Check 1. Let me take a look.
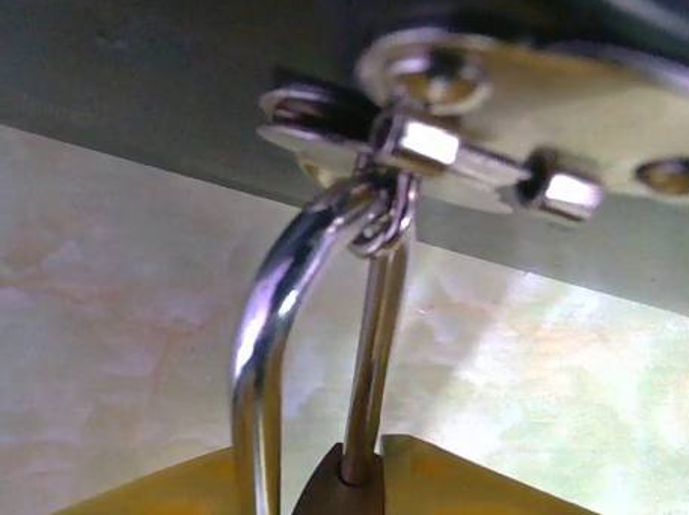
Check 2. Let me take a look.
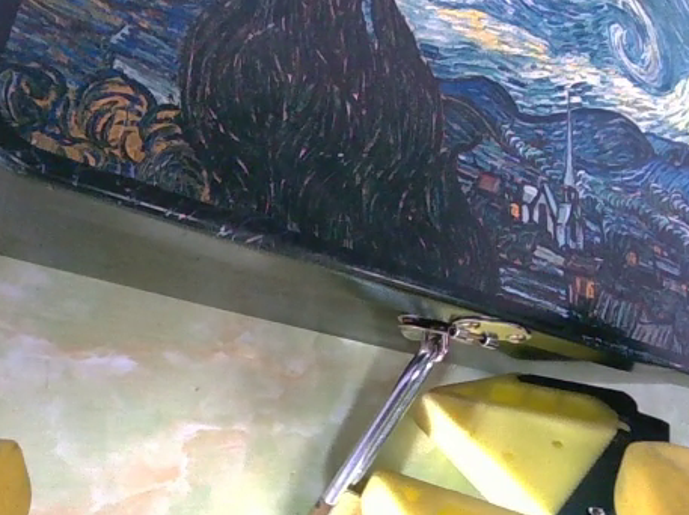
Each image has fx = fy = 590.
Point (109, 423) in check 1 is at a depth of 4 inches.
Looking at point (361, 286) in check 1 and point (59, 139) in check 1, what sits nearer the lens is point (59, 139) in check 1.
